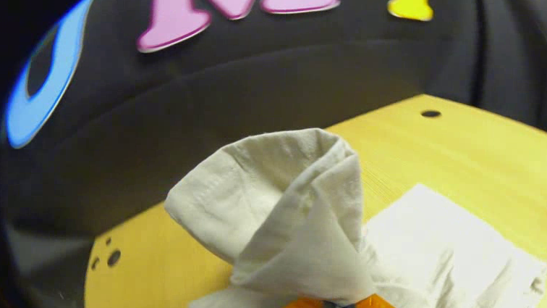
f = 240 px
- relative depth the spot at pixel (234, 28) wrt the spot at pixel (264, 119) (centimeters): -12.0
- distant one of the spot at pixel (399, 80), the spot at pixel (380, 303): spot at pixel (399, 80)
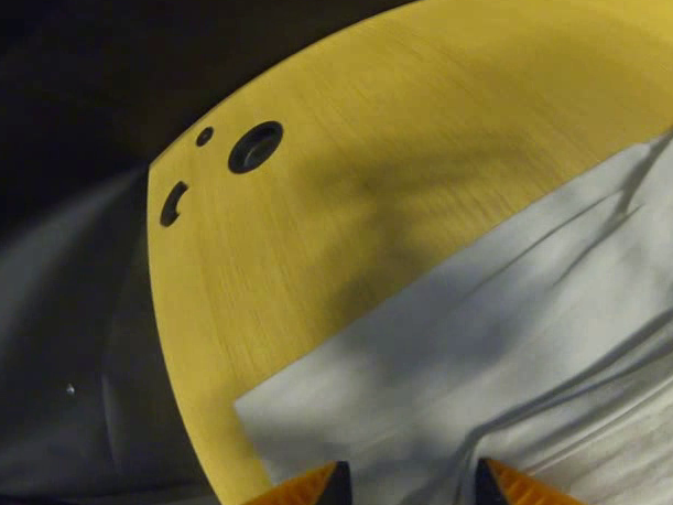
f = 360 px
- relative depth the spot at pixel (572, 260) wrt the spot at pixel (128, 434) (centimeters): -25.6
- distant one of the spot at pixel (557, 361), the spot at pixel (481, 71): spot at pixel (481, 71)
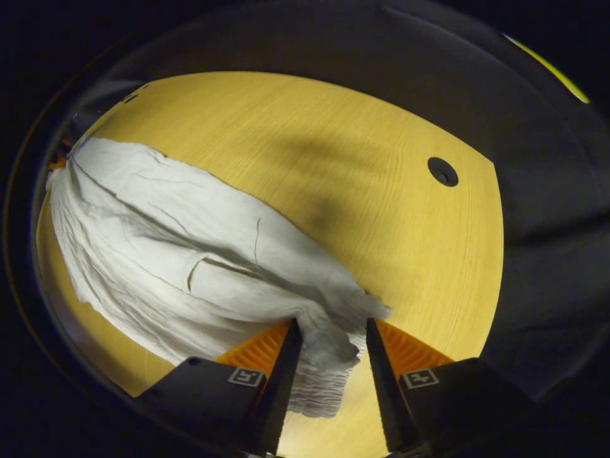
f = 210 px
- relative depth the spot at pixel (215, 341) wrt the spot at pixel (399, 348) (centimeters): 3.8
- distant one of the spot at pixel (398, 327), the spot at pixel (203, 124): spot at pixel (203, 124)
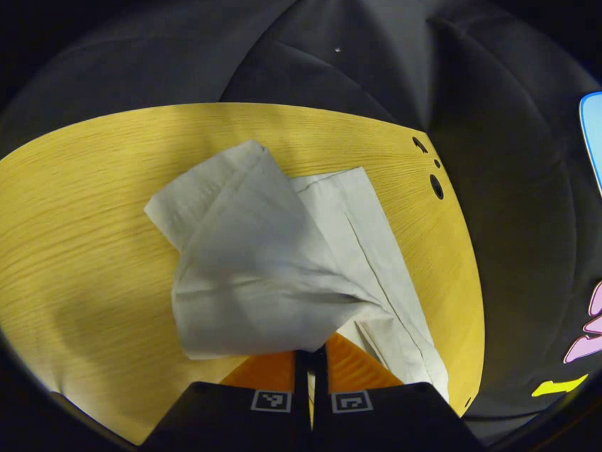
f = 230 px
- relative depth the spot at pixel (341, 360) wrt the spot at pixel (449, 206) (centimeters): -27.7
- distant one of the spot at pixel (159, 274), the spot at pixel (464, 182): spot at pixel (464, 182)
